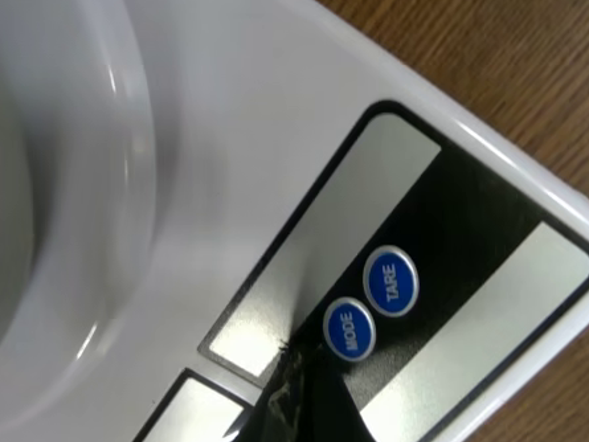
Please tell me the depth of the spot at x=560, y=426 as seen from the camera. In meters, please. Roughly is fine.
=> Around 0.10 m
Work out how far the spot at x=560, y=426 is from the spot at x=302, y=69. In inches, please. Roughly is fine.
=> Around 4 in
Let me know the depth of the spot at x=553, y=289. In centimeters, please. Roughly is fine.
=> Around 8 cm
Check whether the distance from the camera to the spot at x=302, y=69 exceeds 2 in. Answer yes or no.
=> Yes
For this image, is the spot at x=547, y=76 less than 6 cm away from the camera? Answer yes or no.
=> No
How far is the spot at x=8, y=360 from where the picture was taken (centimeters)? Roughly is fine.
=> Around 9 cm
